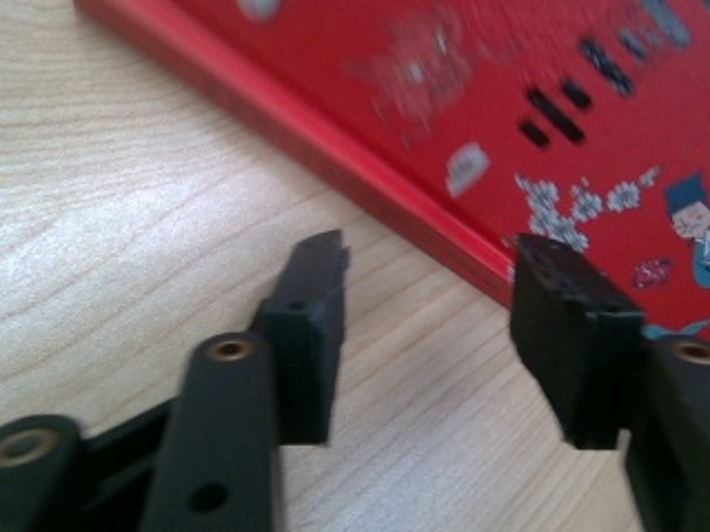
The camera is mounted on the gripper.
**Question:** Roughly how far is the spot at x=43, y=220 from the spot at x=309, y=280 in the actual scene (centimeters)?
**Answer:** 4.9 centimeters

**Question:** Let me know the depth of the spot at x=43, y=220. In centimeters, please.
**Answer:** 8.7 centimeters

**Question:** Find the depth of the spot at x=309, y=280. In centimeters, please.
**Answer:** 7.9 centimeters

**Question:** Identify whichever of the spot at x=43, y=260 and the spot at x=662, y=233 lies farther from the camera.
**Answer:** The spot at x=662, y=233

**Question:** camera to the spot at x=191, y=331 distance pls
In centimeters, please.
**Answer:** 9.5 centimeters

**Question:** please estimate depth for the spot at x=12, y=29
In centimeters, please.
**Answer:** 9.2 centimeters

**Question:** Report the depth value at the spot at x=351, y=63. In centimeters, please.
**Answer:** 10.6 centimeters

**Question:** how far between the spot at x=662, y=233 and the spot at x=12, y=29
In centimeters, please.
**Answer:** 14.8 centimeters

